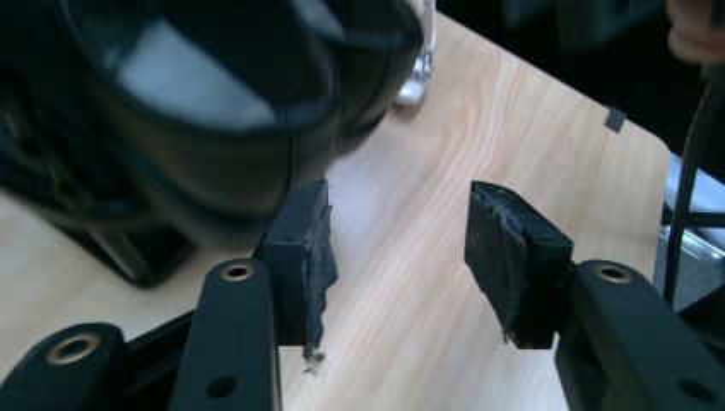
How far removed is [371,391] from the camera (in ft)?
0.853

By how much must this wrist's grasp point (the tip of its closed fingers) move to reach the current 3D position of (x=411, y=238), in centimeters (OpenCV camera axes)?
(3.3, 2.2, 21.7)

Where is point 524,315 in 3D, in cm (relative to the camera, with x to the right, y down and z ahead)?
(3.4, 2.3, 7.9)

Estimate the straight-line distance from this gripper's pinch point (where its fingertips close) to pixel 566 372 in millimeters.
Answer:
57

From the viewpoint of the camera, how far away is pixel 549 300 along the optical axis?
0.077 m

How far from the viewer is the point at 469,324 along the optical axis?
0.301 metres

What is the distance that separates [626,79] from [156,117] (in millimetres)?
1260

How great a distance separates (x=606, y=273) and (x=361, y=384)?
8.94 inches

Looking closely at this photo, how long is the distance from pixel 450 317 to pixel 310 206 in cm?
24.4

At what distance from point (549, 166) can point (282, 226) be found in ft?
1.339

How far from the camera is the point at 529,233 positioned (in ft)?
0.248

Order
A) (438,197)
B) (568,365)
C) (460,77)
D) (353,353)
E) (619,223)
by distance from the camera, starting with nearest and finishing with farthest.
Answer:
1. (568,365)
2. (353,353)
3. (438,197)
4. (619,223)
5. (460,77)

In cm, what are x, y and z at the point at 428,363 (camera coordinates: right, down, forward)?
(4.9, 11.9, 27.8)

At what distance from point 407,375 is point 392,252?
0.321ft

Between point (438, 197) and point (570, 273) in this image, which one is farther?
point (438, 197)

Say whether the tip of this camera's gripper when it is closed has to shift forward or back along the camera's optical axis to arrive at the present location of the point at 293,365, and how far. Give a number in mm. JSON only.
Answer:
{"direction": "forward", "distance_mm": 144}

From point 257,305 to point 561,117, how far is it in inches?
19.80

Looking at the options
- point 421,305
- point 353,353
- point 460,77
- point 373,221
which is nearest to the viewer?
point 353,353

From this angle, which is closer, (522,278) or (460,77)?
(522,278)

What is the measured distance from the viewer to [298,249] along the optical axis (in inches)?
2.89

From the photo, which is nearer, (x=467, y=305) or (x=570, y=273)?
(x=570, y=273)

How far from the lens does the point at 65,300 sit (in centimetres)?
25.0

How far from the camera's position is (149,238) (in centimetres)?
26.9

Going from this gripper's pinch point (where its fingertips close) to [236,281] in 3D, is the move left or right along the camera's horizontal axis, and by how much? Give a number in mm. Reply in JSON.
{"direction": "left", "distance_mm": 33}

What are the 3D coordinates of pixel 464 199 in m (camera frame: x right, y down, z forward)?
(0.100, -0.006, 0.366)

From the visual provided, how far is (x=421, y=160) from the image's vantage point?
38.0 cm

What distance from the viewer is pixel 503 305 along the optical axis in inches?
3.37
